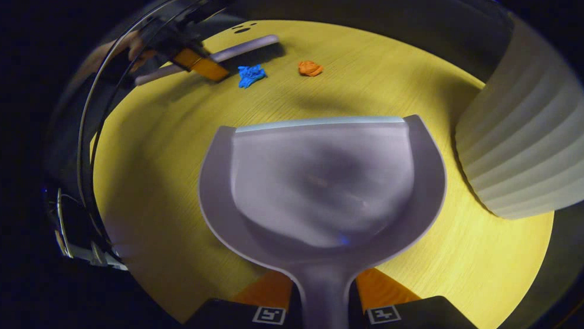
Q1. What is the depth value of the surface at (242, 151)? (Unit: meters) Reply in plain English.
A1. The surface at (242, 151) is at a depth of 0.19 m.

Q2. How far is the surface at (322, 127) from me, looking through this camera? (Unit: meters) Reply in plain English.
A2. The estimated depth of the surface at (322, 127) from the camera is 0.17 m.

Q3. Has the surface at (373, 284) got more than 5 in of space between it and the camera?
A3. No.

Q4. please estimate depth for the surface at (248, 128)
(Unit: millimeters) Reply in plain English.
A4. From the viewpoint of this photo, the surface at (248, 128) is 191 mm away.

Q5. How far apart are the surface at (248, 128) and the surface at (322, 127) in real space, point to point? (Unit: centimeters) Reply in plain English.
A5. The straight-line distance between the surface at (248, 128) and the surface at (322, 127) is 8 cm.

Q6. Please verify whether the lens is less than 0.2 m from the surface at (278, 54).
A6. No.

